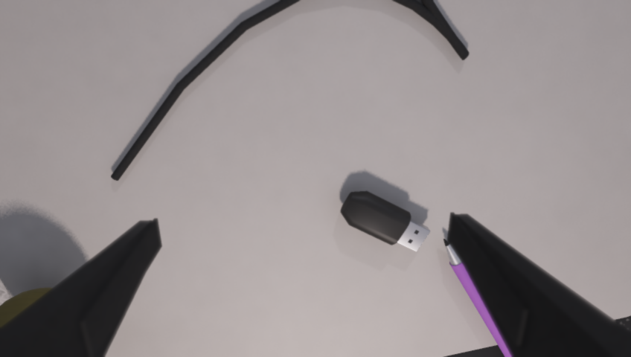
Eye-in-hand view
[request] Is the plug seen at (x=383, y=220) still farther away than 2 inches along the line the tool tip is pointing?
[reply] Yes
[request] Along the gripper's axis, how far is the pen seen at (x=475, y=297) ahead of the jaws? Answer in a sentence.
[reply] The axial distance from the jaws to the pen seen at (x=475, y=297) is 2.7 inches.
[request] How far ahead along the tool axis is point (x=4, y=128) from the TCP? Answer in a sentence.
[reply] Depth-wise, along the approach, point (x=4, y=128) lies in front of the fingers by 2.9 inches.
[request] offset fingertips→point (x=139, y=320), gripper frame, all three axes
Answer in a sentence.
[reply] The TCP reaches point (x=139, y=320) after a tool-frame translation of 3.3 inches left, 3.5 inches down and 2.9 inches forward.
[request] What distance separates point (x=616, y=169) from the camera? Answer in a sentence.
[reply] Along the camera's viewing axis, point (x=616, y=169) is 7.5 inches out.
